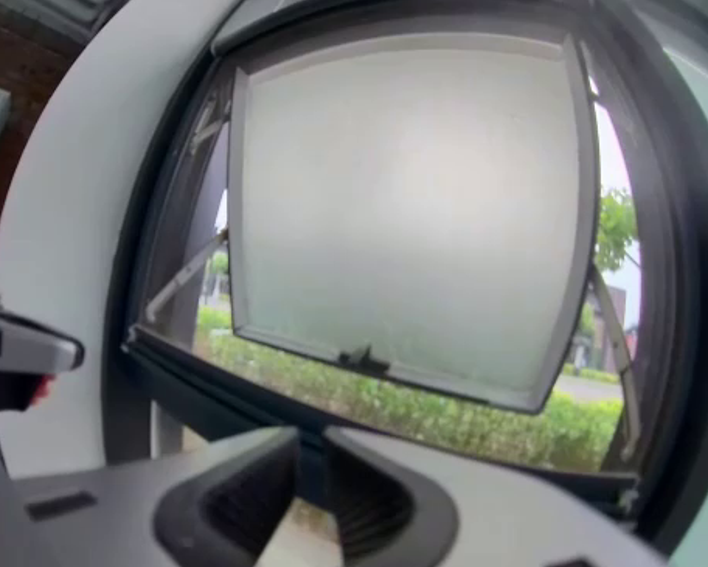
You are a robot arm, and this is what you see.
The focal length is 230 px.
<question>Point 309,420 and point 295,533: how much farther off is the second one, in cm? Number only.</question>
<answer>22.9</answer>
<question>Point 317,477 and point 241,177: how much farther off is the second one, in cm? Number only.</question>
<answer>37.9</answer>
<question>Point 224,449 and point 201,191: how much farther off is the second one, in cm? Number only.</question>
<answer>44.3</answer>
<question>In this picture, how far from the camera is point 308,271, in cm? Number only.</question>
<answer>56.1</answer>
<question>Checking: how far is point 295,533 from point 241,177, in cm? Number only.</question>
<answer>104.7</answer>
